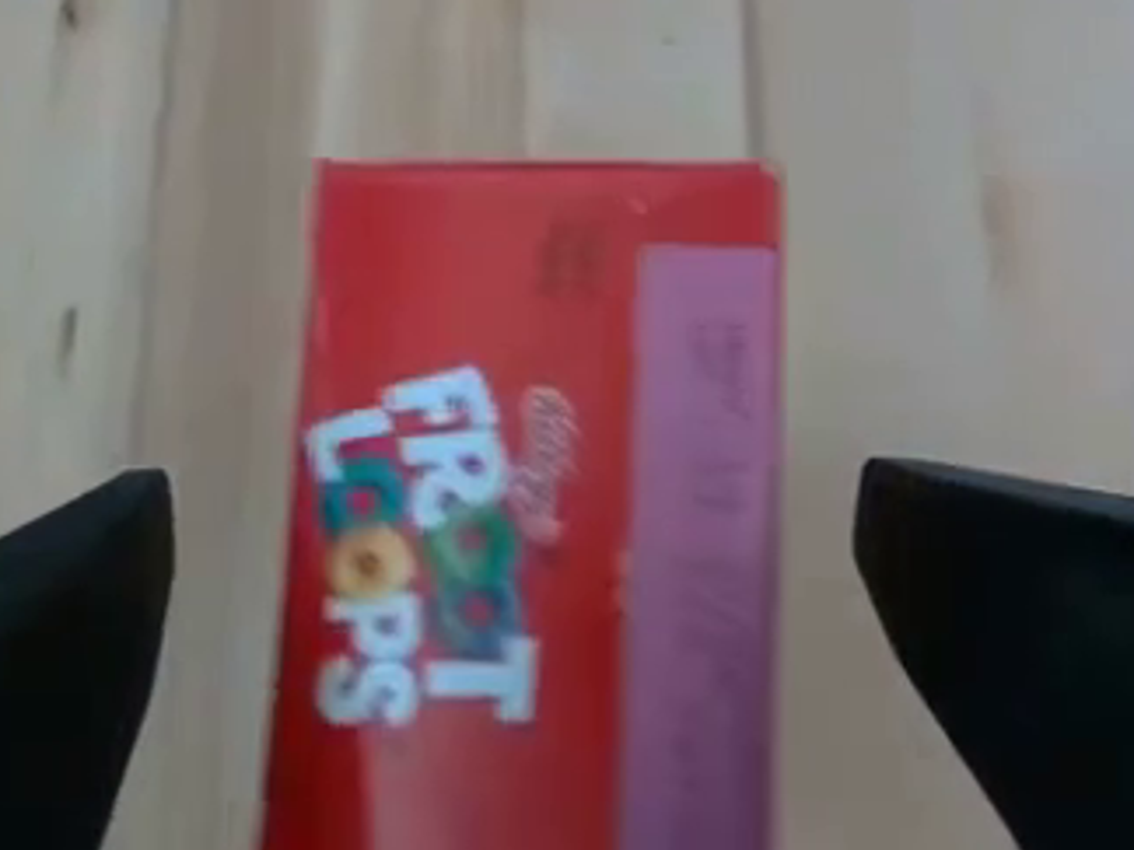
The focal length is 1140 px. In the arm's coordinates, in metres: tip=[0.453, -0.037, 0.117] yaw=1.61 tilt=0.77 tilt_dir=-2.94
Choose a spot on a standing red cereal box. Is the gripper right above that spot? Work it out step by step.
Standing red cereal box: pixel (537, 540)
Spot straight below the gripper: (510, 520)
Error right in the image ≈ 0.004 m
Error up in the image ≈ -0.005 m
Image right, in the arm's axes = (cos(yaw), sin(yaw)) = (cos(1.61), sin(1.61)) = (-0.039, 0.999)
Image up, in the arm's axes = (-sin(yaw), cos(yaw)) = (-0.999, -0.039)
Move = error right · image right + error up · image up = 0.004 · (-0.039, 0.999) + (-0.005) · (-0.999, -0.039) = (0.005, 0.004) m
Target = tip + move = (0.453, -0.037) + (0.005, 0.004) = (0.458, -0.033) m
Length of the move = √(0.005² + 0.004²) = 0.006 m
Lined up (within 0.02 m)? 0.006 < 0.02, so yes
